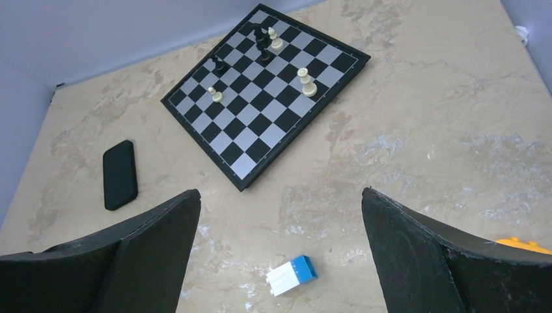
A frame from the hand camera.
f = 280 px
My fingers vs the small blue-and-white block at (295, 273): how far apart, left to right in centimeters? Round it. Reply in plain English.
My estimate is 2 cm to the right.
Find the left/right offset of the chessboard at (244, 127) relative to the tips of the gripper. Report lengths in centimeters. Round it. Reply in plain English.
My estimate is 6 cm to the left.
Looking down the gripper's axis, how far ahead of the tips is the chessboard at (244, 127) in centimeters? Round it. Reply in plain English.
Around 31 cm to go.
Would the small blue-and-white block at (295, 273) remain out ahead of the end effector after it moves 8 cm forward?
nope
